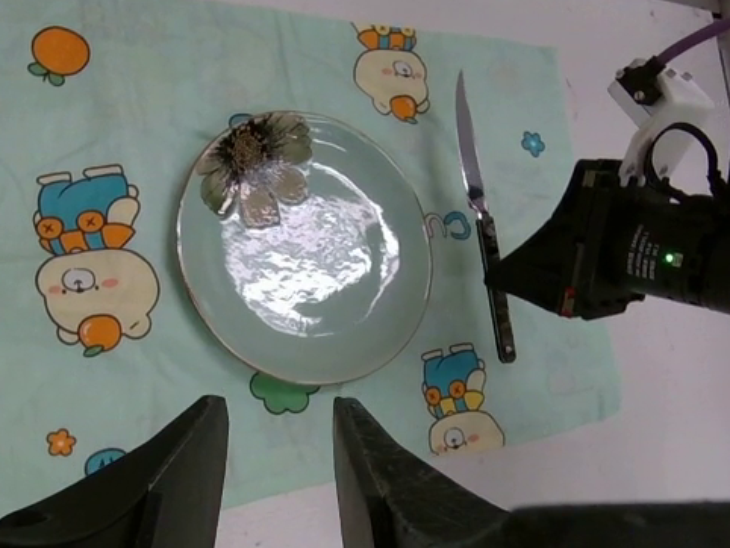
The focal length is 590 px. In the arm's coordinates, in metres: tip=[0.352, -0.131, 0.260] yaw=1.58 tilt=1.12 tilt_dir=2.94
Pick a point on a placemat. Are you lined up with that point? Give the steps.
Placemat: at (44, 114)
Going straight down, the gripper lands at: (136, 435)
Gap right in the picture ≈ -0.067 m
Gap up in the picture ≈ 0.200 m
Picture right, in the arm's axes = (cos(yaw), sin(yaw)) = (cos(1.58), sin(1.58)) = (-0.009, 1.000)
Picture up, in the arm's axes = (-sin(yaw), cos(yaw)) = (-1.000, -0.009)
Move = gap right × picture right + gap up × picture up = -0.067 × (-0.009, 1.000) + 0.200 × (-1.000, -0.009) = (-0.199, -0.069) m
New position = tip + move = (0.352, -0.131) + (-0.199, -0.069) = (0.153, -0.200) m
Length of the move = √((-0.199)² + (-0.069)²) = 0.211 m
Lined up (within 0.02 m)? 0.211 ≥ 0.02, so no
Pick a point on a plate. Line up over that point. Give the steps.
Plate: at (303, 244)
Going straight down, the gripper lands at: (136, 435)
Gap right in the picture ≈ 0.111 m
Gap up in the picture ≈ 0.137 m
Picture right, in the arm's axes = (cos(yaw), sin(yaw)) = (cos(1.58), sin(1.58)) = (-0.009, 1.000)
Picture up, in the arm's axes = (-sin(yaw), cos(yaw)) = (-1.000, -0.009)
Move = gap right × picture right + gap up × picture up = 0.111 × (-0.009, 1.000) + 0.137 × (-1.000, -0.009) = (-0.138, 0.110) m
New position = tip + move = (0.352, -0.131) + (-0.138, 0.110) = (0.214, -0.021) m
Length of the move = √((-0.138)² + 0.110²) = 0.176 m
Lined up already (within 0.02 m)? 0.176 ≥ 0.02, so no
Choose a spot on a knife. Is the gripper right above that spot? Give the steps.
Knife: at (465, 126)
Going straight down, the gripper lands at: (136, 435)
Gap right in the picture ≈ 0.265 m
Gap up in the picture ≈ 0.266 m
Picture right, in the arm's axes = (cos(yaw), sin(yaw)) = (cos(1.58), sin(1.58)) = (-0.009, 1.000)
Picture up, in the arm's axes = (-sin(yaw), cos(yaw)) = (-1.000, -0.009)
Move = gap right × picture right + gap up × picture up = 0.265 × (-0.009, 1.000) + 0.266 × (-1.000, -0.009) = (-0.268, 0.263) m
New position = tip + move = (0.352, -0.131) + (-0.268, 0.263) = (0.084, 0.132) m
Length of the move = √((-0.268)² + 0.263²) = 0.375 m
Lined up (within 0.02 m)? 0.375 ≥ 0.02, so no
